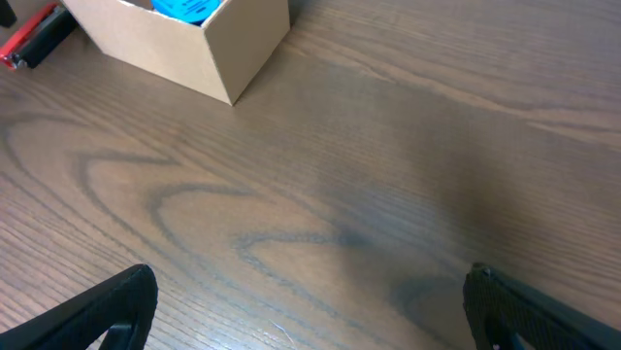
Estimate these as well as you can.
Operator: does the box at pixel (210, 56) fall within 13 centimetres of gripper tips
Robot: no
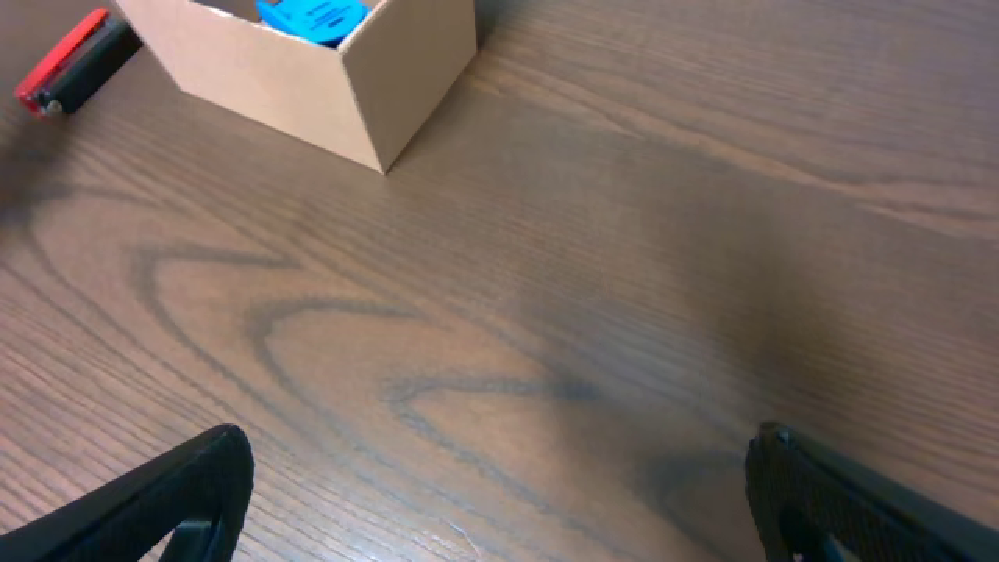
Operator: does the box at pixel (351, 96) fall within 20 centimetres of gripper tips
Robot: no
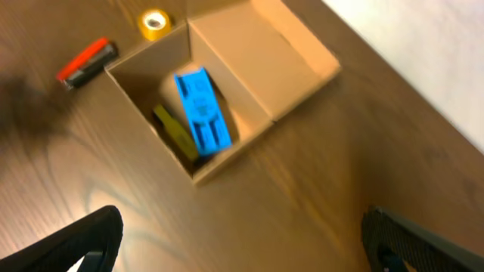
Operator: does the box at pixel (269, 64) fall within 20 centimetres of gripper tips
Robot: no
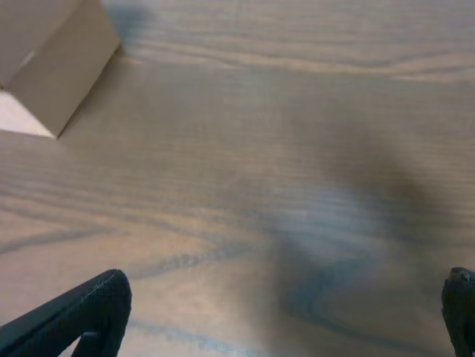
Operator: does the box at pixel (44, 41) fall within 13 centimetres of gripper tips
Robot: no
